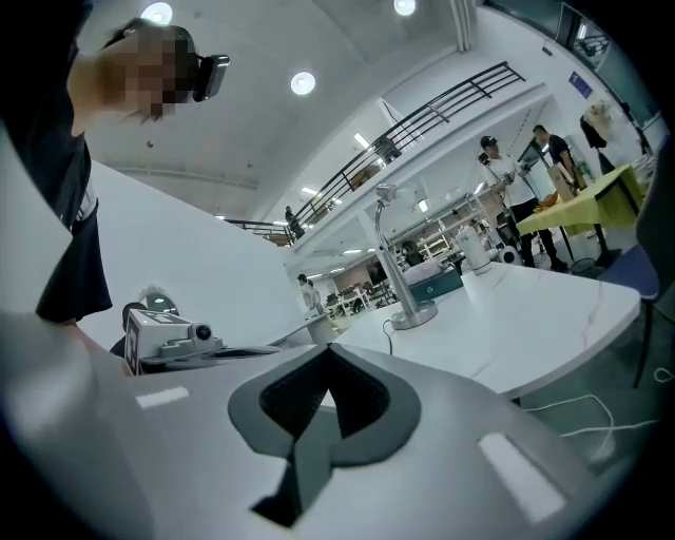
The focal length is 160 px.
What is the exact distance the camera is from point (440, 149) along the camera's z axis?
7.261 feet

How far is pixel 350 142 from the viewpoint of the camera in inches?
185.63

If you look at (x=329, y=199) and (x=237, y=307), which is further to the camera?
(x=329, y=199)

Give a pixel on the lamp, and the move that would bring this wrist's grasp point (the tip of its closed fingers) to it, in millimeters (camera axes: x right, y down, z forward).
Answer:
(398, 282), offset (205, -6, 365)

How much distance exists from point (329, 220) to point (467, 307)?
145.75 inches

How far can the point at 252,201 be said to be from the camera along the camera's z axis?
19.146 feet

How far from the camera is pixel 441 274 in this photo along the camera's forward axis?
534mm

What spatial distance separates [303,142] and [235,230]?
3804 mm

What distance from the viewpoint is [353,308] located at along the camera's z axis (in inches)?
277.86

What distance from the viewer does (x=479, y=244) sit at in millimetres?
479

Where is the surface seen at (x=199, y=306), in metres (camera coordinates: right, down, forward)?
(-1.363, 0.404, 1.323)

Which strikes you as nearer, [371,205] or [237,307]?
[237,307]

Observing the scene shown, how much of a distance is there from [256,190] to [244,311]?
557.8 centimetres

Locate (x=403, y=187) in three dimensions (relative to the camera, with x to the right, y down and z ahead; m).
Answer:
(1.458, -1.673, 3.003)

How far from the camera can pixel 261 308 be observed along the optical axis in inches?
72.52

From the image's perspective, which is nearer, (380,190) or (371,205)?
(380,190)

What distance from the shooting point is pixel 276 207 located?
6327mm

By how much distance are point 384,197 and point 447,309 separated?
38.8 centimetres
